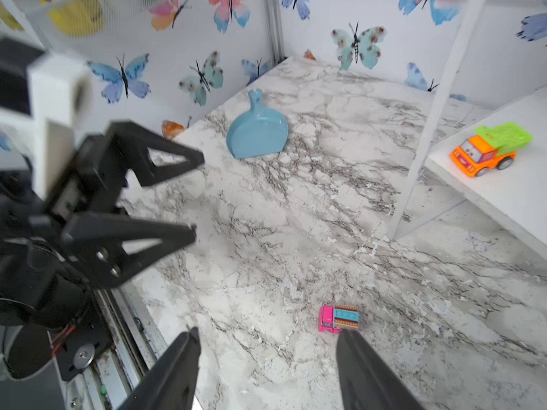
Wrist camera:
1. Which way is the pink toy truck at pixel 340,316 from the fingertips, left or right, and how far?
0.096m to the right
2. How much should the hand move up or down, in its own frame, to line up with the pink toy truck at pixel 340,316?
0.167m down
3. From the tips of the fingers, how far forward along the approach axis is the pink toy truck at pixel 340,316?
0.158m
